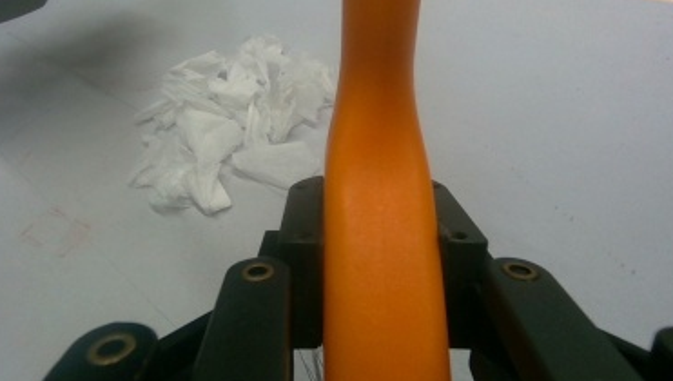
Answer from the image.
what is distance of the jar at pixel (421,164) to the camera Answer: This photo doesn't show any jar.
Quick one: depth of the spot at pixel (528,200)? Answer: 21.7 centimeters
